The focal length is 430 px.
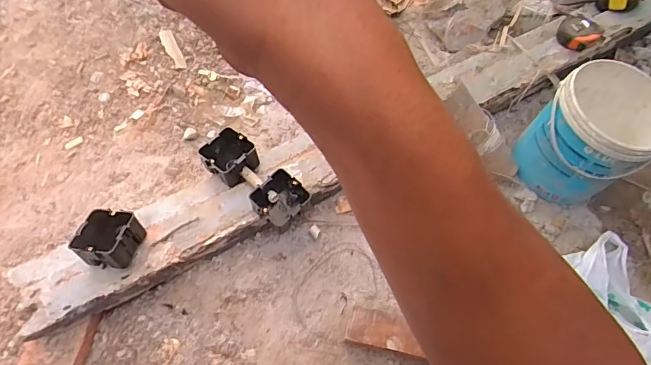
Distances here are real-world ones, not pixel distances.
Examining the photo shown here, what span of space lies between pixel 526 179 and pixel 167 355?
2.172ft

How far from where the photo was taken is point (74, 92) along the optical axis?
0.914m

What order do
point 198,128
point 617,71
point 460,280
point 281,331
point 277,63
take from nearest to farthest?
point 277,63, point 460,280, point 281,331, point 617,71, point 198,128

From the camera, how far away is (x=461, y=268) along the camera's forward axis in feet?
0.485

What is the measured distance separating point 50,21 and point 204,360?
0.863 m

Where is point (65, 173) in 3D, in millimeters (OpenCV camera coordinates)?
(-463, -16, 802)

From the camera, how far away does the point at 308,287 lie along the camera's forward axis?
67.4cm

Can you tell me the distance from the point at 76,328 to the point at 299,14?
2.245 feet

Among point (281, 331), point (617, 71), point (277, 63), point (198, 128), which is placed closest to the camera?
point (277, 63)

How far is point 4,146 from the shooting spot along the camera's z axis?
2.808 feet

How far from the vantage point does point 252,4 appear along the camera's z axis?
4.33 inches

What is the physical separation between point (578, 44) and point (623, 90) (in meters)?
0.143

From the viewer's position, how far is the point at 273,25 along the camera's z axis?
0.371 ft

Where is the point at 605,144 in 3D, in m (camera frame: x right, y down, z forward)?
(0.412, -0.056, 0.618)

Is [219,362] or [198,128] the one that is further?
[198,128]

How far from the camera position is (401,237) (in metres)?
0.155

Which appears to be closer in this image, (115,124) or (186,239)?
(186,239)

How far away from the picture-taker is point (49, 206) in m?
0.766

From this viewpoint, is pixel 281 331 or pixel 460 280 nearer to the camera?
pixel 460 280

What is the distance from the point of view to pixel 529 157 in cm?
75.4

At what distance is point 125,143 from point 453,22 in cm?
68.8

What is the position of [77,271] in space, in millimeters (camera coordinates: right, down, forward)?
(-351, 127, 636)
